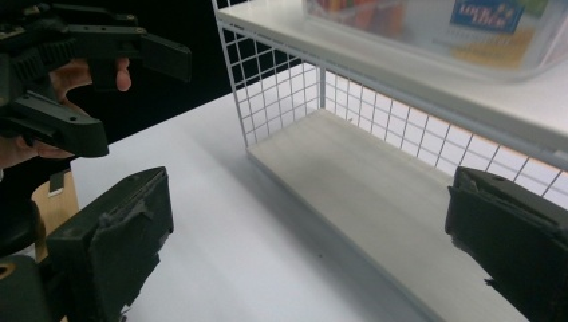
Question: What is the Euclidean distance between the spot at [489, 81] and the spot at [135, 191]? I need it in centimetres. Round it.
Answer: 17 centimetres

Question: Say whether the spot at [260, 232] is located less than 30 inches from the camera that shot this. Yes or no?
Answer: Yes

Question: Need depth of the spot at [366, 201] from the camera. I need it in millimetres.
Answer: 334 millimetres

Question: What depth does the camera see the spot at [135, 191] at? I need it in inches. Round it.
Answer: 3 inches

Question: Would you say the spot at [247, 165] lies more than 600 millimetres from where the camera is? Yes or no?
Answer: No

